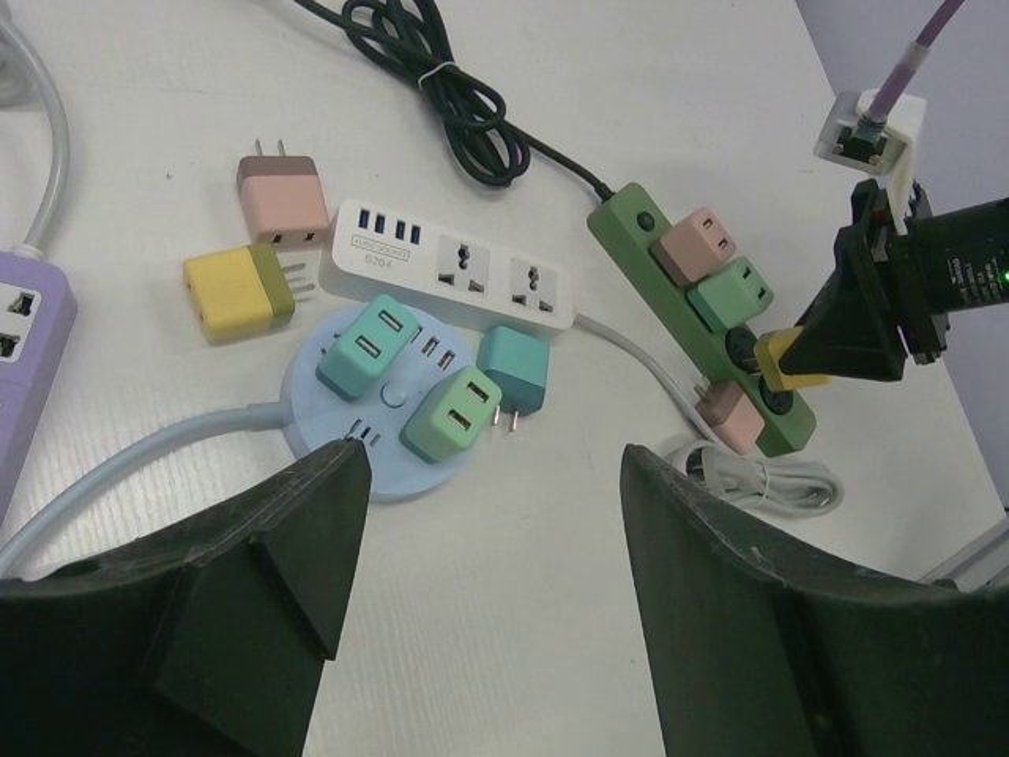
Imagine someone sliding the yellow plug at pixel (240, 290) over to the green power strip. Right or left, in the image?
Right
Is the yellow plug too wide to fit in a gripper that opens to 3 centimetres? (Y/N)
Y
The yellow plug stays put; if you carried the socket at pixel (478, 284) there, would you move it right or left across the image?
Left
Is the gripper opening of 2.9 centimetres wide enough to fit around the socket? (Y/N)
N
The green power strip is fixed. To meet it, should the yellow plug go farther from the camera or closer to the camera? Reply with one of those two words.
Farther
